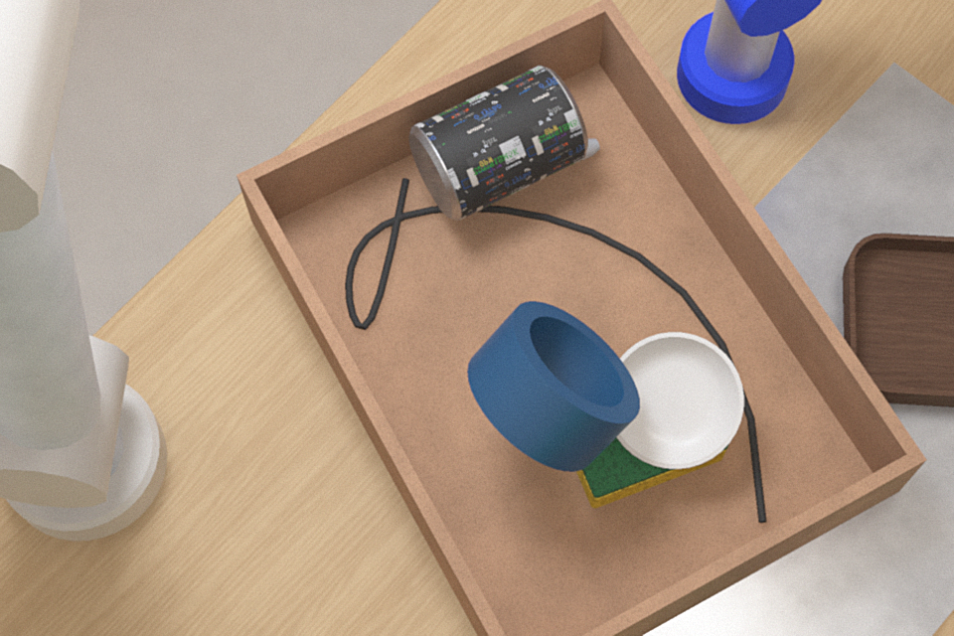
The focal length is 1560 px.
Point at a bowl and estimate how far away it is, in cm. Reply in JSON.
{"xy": [682, 400], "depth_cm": 104.5}
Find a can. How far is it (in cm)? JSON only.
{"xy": [499, 142], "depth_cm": 108.0}
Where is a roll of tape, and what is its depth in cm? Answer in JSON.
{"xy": [543, 398], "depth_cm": 95.0}
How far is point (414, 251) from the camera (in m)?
1.140
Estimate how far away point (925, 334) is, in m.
1.111
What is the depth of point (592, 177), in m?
1.161
